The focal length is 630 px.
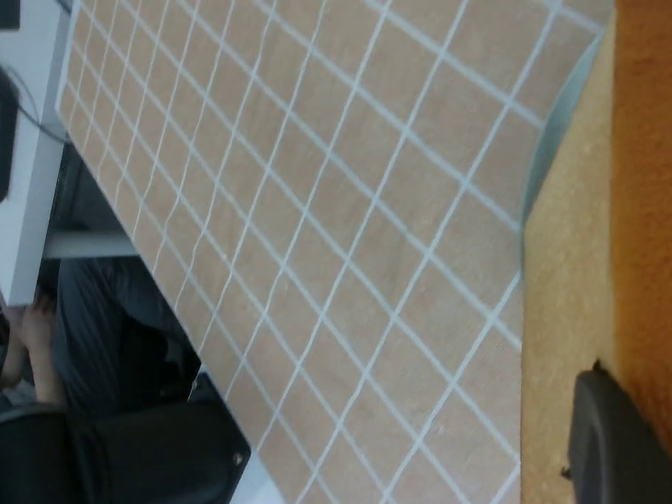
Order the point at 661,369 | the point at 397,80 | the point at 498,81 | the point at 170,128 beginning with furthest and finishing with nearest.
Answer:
the point at 170,128 → the point at 397,80 → the point at 498,81 → the point at 661,369

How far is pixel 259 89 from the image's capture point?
0.438 m

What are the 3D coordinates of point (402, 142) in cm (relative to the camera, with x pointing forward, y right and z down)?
(33.2, 3.5, -5.7)

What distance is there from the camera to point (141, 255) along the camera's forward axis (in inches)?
23.14

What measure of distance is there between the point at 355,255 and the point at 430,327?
0.068 meters

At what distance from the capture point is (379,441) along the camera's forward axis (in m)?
0.347

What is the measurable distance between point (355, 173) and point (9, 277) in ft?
2.680

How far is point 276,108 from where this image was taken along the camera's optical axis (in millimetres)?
423

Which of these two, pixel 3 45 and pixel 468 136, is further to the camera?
pixel 3 45

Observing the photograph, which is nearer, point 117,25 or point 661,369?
point 661,369

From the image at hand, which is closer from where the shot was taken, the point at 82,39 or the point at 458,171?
the point at 458,171

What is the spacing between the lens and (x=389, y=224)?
340 millimetres

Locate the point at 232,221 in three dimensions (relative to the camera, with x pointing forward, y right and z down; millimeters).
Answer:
(468, -75, -22)

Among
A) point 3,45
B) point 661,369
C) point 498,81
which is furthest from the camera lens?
point 3,45

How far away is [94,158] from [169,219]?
177 mm

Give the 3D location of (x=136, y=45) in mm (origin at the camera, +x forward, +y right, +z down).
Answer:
(588, -176, -184)

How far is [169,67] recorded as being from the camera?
1.766 feet

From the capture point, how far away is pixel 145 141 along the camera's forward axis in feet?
1.890

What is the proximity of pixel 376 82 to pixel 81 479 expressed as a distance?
29.4 cm

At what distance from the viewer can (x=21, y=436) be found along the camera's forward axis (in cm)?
39.5

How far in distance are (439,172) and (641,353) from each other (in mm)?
230

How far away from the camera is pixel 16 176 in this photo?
956 mm
